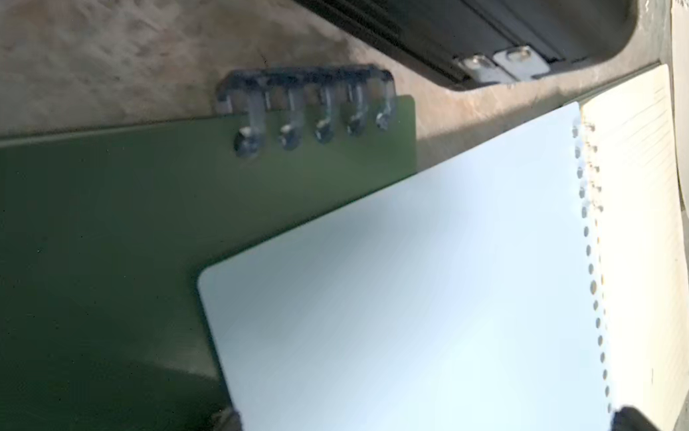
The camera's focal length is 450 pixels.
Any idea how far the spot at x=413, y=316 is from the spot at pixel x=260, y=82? approx. 7.7 centimetres
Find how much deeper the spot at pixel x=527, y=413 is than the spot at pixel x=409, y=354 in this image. approx. 4.4 centimetres
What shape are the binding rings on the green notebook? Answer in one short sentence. They are curved loops that pass through holes near the cover's edge.
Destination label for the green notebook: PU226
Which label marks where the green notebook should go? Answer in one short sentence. The green notebook should go to the place labelled PU226.
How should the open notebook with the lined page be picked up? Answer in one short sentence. Hold the cover and pages together so that the loose sheets don't flap or bend.
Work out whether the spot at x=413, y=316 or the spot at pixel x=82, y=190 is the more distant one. the spot at x=413, y=316
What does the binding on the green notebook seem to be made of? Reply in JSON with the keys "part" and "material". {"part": "binding", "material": "plastic"}
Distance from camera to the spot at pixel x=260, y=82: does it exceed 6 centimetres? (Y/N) Y
